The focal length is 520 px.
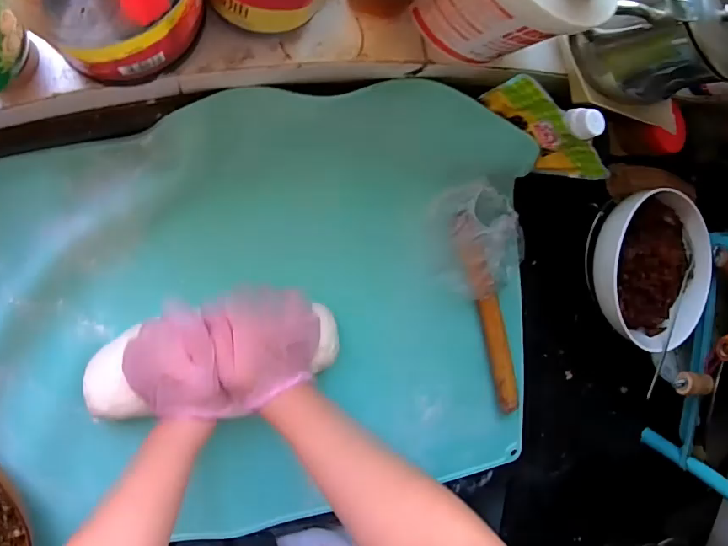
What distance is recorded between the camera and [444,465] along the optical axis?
617 millimetres

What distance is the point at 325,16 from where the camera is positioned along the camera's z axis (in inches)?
15.04

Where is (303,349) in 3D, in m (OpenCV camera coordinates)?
(-0.056, 0.071, 0.482)

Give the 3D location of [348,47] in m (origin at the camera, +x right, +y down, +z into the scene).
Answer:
(-0.004, -0.182, 0.394)

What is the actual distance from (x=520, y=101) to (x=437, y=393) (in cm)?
34.6

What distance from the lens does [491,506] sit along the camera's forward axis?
71.1 cm

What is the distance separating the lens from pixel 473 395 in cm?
61.3

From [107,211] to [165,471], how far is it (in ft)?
0.79

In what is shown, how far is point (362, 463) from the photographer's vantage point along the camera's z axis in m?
0.39

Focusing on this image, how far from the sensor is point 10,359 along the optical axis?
44.6 centimetres

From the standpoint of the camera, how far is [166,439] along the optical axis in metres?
0.41

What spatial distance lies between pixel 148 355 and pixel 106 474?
19.1 centimetres

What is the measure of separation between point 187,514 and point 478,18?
1.719 ft

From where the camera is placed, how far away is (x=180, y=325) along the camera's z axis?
0.42m

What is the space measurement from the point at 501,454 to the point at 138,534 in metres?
0.47

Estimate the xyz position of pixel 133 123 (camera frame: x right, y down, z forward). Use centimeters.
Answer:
(-20.0, -14.0, 42.2)

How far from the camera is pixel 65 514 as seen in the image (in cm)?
46.7

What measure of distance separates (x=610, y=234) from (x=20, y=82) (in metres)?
0.56

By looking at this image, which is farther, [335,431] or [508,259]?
[508,259]
